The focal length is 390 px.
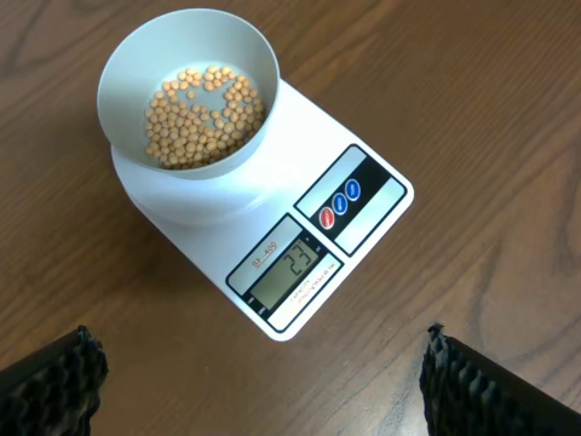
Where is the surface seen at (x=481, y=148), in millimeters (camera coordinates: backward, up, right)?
(-319, 55, 150)

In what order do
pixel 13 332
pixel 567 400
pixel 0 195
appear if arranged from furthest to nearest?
1. pixel 0 195
2. pixel 13 332
3. pixel 567 400

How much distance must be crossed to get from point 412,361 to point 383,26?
0.918 feet

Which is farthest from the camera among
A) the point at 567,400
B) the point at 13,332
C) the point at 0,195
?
the point at 0,195

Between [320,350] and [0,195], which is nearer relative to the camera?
[320,350]

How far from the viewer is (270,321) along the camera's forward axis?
273mm

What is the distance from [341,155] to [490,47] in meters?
0.169

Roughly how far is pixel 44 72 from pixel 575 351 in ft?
1.609

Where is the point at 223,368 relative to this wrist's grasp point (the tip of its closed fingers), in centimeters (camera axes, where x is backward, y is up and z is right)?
(-18.7, -7.5, -4.2)

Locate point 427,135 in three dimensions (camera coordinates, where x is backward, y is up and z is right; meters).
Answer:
(-0.324, 0.067, 0.110)

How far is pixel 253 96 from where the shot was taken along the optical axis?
0.286 metres

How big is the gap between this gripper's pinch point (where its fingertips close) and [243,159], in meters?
0.192

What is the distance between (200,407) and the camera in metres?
0.275

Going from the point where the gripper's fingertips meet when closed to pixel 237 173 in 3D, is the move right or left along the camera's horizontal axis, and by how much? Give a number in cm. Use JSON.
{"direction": "left", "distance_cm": 3.1}

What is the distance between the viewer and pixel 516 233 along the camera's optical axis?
0.986 ft

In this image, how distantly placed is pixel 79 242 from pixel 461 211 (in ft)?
0.995

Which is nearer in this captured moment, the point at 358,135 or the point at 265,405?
the point at 265,405

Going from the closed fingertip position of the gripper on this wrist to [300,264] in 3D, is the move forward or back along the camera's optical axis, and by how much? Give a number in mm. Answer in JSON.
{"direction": "forward", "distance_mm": 187}

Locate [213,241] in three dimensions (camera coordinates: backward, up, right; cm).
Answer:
(-28.2, -1.7, -5.6)

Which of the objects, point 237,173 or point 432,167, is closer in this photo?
point 237,173

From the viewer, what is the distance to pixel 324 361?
0.922 feet

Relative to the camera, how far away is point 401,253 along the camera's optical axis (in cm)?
29.9

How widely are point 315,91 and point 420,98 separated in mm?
87

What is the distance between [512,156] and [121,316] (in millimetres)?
328

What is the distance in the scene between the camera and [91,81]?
0.350 meters

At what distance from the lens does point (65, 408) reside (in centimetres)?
8.0

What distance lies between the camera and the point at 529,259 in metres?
0.295
